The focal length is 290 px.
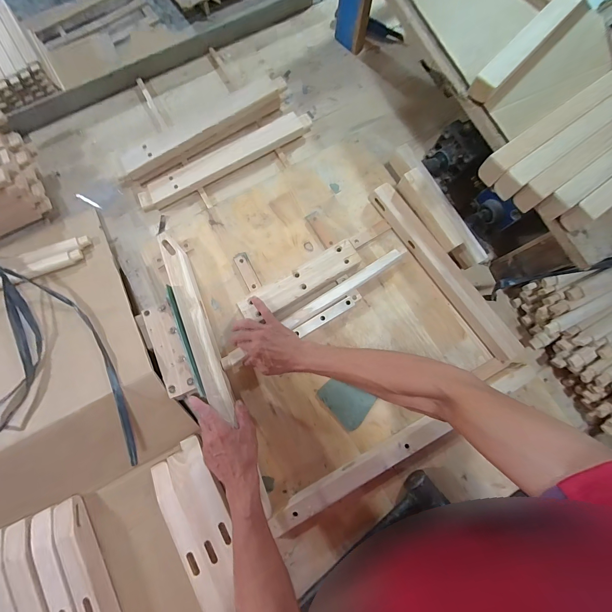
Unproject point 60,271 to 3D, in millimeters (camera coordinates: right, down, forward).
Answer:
(-479, -67, 572)

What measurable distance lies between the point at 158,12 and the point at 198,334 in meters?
2.136

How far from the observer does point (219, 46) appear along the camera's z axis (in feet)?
2.430

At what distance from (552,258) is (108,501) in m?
0.914

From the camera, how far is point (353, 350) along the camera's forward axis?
46.2 centimetres

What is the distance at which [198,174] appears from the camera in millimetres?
667

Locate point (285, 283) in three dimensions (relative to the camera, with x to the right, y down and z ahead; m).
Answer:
(-0.040, -0.044, 0.571)

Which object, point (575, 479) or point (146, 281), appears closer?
point (575, 479)

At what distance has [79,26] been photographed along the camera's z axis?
1.552 metres

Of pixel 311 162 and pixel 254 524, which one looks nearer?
pixel 254 524

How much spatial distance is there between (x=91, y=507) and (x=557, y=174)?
970mm

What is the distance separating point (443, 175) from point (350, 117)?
267mm

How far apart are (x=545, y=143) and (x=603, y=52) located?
28.0 cm

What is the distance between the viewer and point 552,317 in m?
0.573

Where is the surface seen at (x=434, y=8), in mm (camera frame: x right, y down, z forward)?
(259, -601, 591)

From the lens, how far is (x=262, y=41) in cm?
75.8

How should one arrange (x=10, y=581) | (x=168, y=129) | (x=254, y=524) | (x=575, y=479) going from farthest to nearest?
(x=168, y=129)
(x=10, y=581)
(x=254, y=524)
(x=575, y=479)

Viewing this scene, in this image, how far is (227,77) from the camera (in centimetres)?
73.0

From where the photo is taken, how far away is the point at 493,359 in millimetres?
584

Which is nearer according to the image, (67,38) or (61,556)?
(61,556)

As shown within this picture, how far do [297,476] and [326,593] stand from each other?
184mm

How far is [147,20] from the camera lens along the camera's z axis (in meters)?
1.581

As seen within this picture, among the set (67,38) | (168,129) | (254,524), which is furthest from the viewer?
(67,38)
